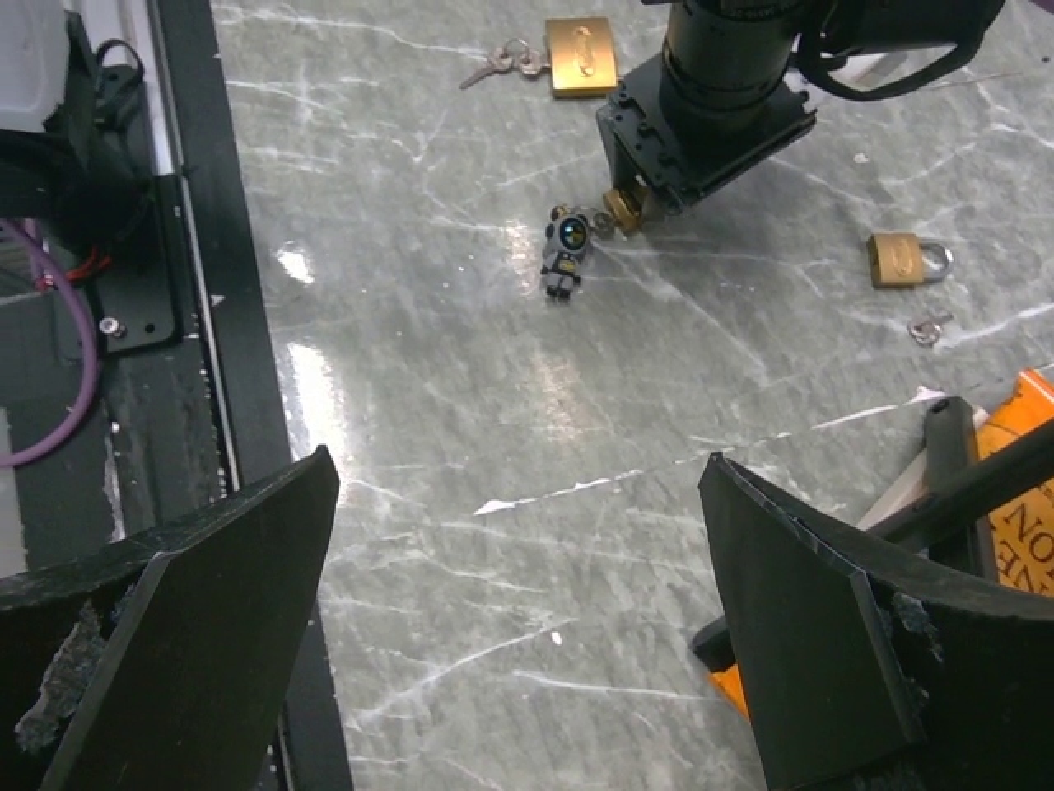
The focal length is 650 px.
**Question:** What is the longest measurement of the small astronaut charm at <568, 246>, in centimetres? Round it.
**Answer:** 6 cm or so.

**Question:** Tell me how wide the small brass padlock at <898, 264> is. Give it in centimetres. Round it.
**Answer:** roughly 4 cm

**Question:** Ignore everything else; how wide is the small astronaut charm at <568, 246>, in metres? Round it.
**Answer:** Just about 0.03 m.

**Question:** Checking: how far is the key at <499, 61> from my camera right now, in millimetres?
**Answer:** Looks like 462 mm.

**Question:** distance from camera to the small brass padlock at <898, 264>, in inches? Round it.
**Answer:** I'd estimate 17 in.

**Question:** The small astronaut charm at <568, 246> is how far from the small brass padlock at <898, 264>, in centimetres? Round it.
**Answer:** Around 23 cm, point to point.

